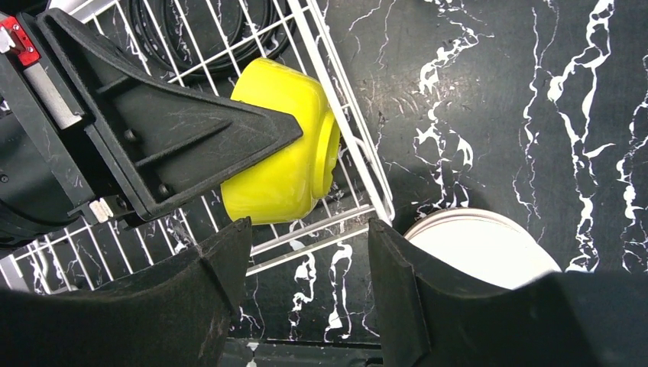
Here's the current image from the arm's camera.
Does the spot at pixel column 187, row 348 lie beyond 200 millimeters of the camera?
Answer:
no
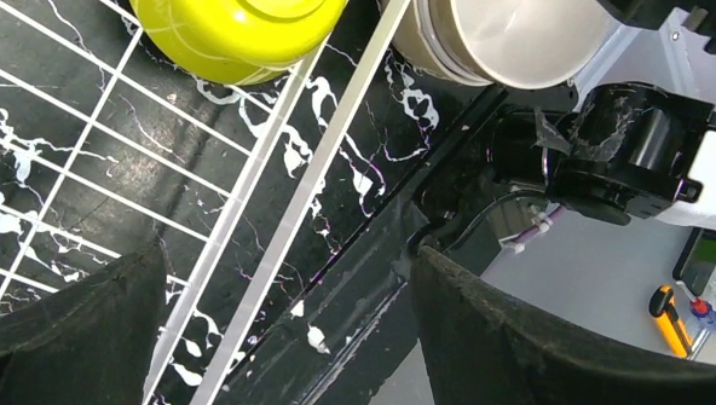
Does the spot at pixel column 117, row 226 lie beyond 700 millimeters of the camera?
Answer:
no
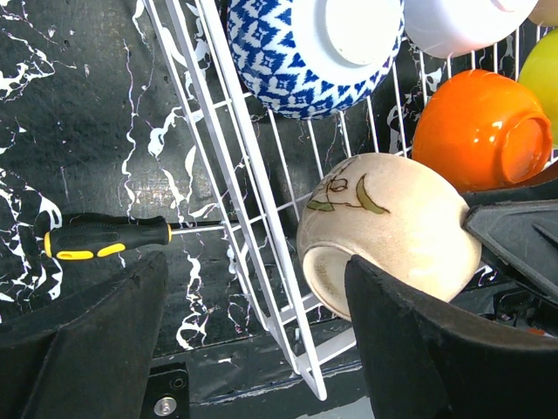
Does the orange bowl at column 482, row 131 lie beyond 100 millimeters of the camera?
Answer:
yes
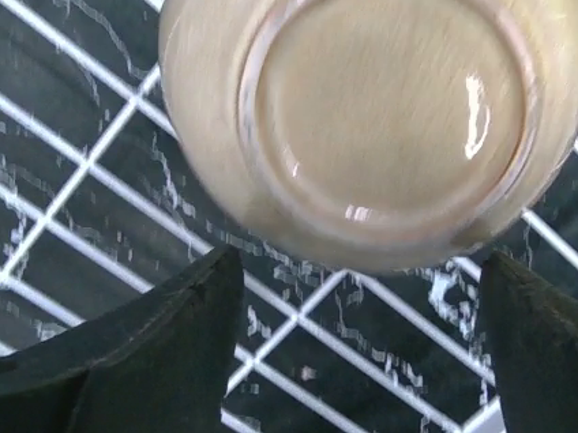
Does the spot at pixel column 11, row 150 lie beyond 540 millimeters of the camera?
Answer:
no
